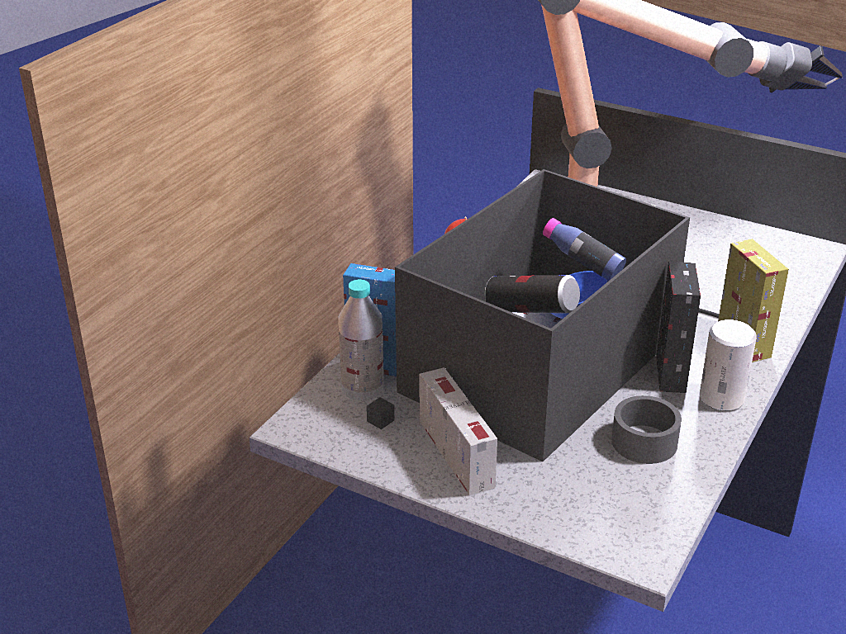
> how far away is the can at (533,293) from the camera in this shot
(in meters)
1.68 m
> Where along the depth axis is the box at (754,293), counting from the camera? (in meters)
1.81 m
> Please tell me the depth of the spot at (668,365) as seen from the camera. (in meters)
1.78 m
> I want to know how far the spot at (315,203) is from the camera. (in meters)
2.27 m
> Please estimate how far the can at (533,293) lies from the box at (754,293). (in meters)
0.37 m
